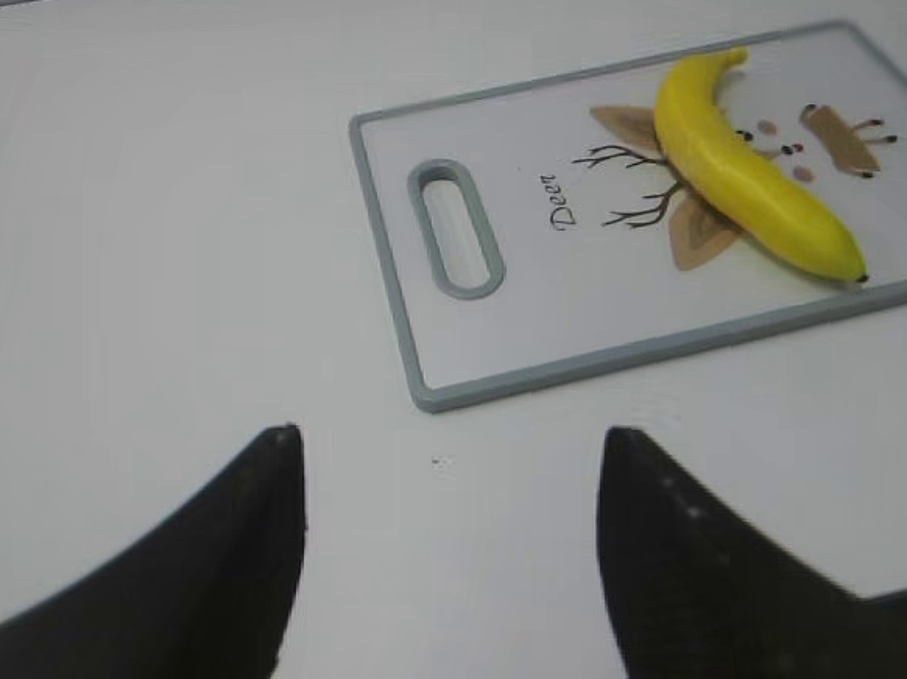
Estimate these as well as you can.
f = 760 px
- side offset from the gripper to the banana: 0.157 meters to the right
- end effector approach distance the cutting board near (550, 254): 0.313 meters
- gripper lateral delta to the cutting board: 0.061 meters to the right
- the banana approach-axis distance ahead of gripper: 0.306 meters
